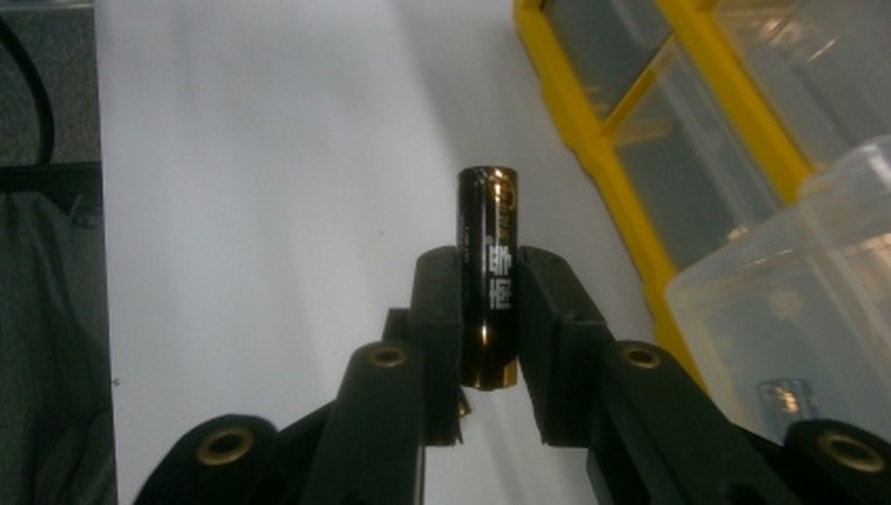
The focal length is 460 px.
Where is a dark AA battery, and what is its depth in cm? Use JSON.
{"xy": [486, 184], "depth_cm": 10.1}
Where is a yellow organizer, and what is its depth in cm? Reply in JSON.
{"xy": [589, 120], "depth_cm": 30.6}
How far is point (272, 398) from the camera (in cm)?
22.2
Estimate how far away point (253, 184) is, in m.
0.27
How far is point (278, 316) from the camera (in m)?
0.24
